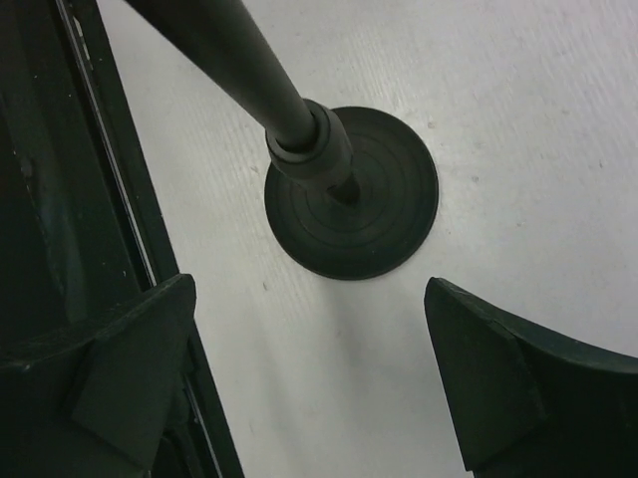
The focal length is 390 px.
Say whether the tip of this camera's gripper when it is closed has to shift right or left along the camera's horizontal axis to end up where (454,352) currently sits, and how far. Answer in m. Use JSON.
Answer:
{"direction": "right", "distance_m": 0.044}

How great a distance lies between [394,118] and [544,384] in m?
0.198

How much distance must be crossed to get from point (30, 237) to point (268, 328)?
20.0cm

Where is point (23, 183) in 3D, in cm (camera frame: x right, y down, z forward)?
(-22.7, -4.2, 30.0)

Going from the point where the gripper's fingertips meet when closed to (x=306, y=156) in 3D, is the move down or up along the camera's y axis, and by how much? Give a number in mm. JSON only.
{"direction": "up", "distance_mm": 47}

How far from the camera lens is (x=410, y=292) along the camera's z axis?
0.809 feet

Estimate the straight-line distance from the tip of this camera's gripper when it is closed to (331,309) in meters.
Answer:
0.111

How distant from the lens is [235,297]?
10.56 inches

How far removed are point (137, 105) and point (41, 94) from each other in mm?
84

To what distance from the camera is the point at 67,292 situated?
291 mm

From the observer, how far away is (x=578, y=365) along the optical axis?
65 mm

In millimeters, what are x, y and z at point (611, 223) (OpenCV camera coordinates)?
(172, -8, 227)

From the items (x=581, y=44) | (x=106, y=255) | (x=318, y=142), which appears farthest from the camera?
(x=106, y=255)

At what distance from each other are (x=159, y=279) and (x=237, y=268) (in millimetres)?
63

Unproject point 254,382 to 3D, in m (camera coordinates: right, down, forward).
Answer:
(-0.042, 0.098, 0.264)

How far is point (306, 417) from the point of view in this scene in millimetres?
257

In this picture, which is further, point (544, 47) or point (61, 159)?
point (61, 159)

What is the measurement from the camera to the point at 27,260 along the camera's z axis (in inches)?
11.72

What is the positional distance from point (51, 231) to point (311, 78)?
22.5cm

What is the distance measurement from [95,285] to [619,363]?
0.309 metres

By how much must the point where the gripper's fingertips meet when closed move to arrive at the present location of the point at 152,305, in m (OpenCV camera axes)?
(-0.044, 0.000, -0.039)

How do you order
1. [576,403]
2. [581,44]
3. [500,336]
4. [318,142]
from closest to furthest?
1. [576,403]
2. [500,336]
3. [318,142]
4. [581,44]

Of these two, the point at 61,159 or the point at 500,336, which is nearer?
the point at 500,336

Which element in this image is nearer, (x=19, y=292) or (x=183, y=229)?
(x=183, y=229)

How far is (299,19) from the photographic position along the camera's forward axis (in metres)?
0.264

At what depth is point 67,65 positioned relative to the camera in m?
0.299

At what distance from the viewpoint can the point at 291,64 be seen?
26.4 centimetres
